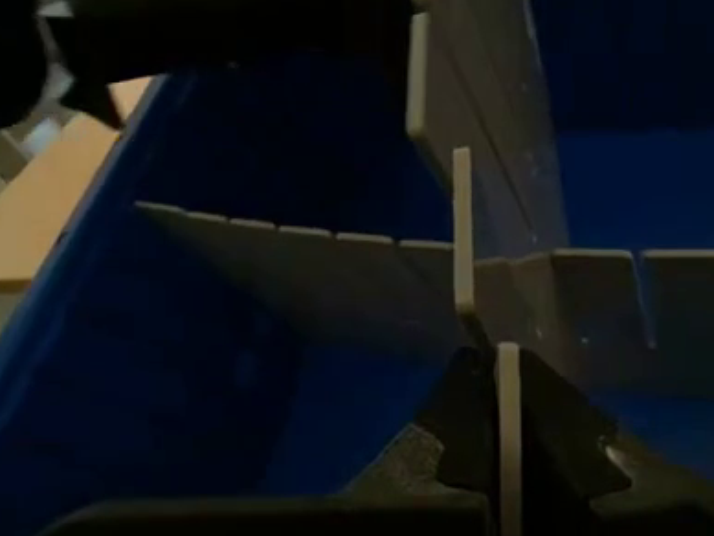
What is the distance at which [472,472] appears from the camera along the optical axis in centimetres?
6.2

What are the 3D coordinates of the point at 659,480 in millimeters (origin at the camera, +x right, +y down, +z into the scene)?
(31, 22, 57)

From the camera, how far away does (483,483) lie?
60 millimetres

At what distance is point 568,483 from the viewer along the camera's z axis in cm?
6.2

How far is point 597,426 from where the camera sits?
6.9 centimetres

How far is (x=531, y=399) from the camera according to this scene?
0.080 meters

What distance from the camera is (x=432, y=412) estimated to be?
0.077 meters

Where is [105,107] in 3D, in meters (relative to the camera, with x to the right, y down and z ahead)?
(-0.114, -0.074, 0.295)

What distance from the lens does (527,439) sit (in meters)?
0.078

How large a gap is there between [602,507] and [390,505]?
29 millimetres

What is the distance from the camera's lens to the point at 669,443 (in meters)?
0.218

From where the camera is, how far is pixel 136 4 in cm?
26.7

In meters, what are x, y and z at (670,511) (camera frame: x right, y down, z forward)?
(0.023, 0.018, 0.041)
